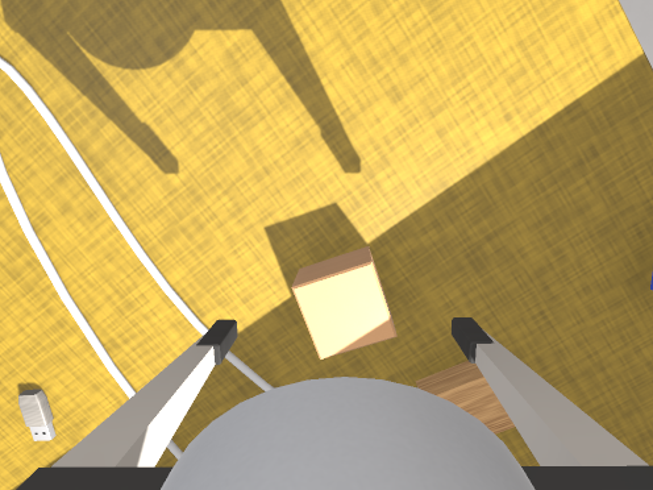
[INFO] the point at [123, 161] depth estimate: 0.213 meters.
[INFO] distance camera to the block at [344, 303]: 0.188 meters.
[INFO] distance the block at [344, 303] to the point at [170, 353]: 0.124 meters.
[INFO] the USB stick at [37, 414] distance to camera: 0.246 meters.
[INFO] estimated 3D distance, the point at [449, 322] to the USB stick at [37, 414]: 0.267 meters.
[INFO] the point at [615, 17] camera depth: 0.183 meters.
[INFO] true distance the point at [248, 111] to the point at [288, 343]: 0.135 meters.
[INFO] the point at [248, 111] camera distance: 0.203 meters.
